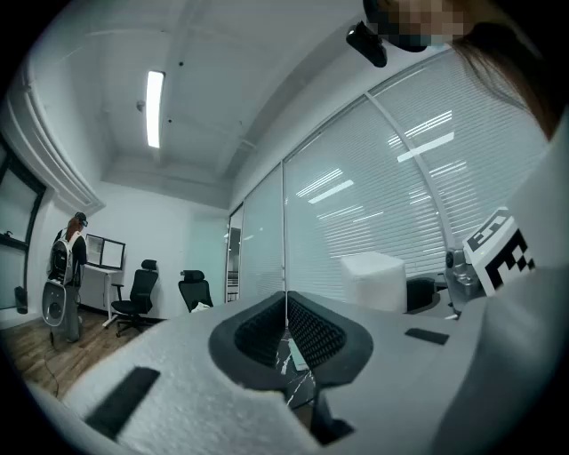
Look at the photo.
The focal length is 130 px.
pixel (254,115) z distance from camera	186 centimetres
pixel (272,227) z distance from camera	144 centimetres
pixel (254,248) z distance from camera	168 centimetres
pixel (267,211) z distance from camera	159 centimetres
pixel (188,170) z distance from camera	277 centimetres
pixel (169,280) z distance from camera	201 centimetres
